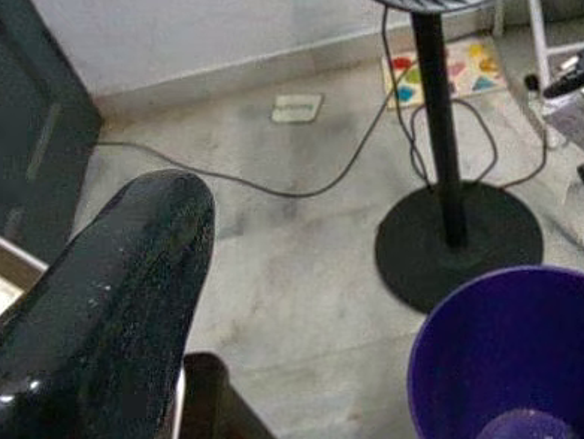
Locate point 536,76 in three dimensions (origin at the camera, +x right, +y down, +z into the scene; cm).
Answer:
(49.8, -29.1, 117.3)

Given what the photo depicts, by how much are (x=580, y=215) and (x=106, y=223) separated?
3.454 ft

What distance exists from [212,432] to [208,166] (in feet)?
2.794

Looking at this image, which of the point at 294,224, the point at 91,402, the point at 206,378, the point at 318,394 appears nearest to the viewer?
the point at 91,402

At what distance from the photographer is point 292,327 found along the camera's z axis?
101.8cm

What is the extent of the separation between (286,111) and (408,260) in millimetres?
502

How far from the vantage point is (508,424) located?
0.827 metres

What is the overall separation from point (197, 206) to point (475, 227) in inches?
38.52

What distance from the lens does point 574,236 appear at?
973 mm

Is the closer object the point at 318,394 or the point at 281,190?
the point at 318,394

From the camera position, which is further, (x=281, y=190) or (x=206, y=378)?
(x=281, y=190)

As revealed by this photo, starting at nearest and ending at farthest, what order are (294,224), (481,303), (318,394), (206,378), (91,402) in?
(91,402)
(206,378)
(481,303)
(318,394)
(294,224)

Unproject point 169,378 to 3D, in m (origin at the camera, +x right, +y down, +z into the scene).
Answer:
(-0.017, 0.022, 0.090)

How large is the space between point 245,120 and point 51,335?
132.8 centimetres

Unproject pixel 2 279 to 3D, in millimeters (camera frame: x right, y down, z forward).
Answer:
(-148, 30, 334)

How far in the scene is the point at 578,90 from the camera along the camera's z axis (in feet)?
0.846

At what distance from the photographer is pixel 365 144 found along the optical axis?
1233 millimetres

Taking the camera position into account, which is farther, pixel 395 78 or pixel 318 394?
pixel 395 78

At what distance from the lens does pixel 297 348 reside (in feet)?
3.259

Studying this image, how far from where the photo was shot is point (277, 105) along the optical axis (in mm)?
1376

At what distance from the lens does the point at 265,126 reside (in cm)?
134.1

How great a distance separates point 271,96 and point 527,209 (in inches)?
25.90

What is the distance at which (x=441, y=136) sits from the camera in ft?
2.713
